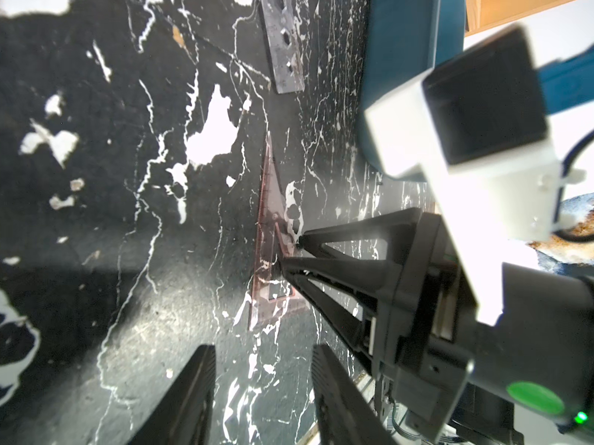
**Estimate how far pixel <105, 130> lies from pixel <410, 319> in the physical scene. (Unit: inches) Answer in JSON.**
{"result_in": 6.1}

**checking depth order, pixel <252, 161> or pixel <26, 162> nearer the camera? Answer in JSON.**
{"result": "pixel <26, 162>"}

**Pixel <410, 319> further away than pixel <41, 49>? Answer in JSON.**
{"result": true}

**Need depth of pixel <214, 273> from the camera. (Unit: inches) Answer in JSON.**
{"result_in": 5.1}

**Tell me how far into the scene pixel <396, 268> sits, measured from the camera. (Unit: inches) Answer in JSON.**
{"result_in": 5.6}

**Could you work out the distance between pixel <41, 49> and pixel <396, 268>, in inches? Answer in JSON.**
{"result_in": 6.7}

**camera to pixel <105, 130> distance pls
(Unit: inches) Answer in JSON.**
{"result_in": 3.3}

